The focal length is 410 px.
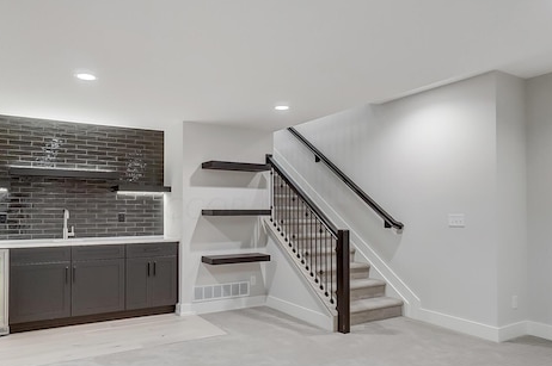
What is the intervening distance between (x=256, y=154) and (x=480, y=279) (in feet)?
10.2

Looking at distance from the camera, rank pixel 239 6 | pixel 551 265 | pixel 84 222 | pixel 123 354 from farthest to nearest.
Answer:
1. pixel 84 222
2. pixel 551 265
3. pixel 123 354
4. pixel 239 6

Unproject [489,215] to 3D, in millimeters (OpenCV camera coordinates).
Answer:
(2054, 322, 4157)

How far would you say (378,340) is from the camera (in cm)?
399

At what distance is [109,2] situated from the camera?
229 cm

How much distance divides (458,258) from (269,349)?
220cm

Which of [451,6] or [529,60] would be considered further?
[529,60]

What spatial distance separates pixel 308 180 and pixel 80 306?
3744 millimetres

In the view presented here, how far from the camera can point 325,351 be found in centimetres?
366

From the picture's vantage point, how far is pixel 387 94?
13.9 feet

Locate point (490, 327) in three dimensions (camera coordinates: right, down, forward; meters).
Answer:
(2.06, 1.40, 4.08)

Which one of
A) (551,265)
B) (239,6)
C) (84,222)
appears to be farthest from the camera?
(84,222)

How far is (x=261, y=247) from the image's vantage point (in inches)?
222

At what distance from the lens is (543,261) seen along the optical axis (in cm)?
427

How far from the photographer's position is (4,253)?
3.97 meters

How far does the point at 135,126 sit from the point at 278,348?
3.51 meters

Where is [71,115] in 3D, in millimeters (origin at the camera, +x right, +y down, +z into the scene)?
(-2466, -818, 4771)

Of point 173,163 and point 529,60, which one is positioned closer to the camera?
point 529,60

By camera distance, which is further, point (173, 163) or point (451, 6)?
point (173, 163)

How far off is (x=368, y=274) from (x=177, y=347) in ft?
8.75

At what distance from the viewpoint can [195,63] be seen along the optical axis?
326 centimetres

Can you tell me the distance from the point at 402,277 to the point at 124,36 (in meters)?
3.96

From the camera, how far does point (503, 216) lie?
13.6 ft
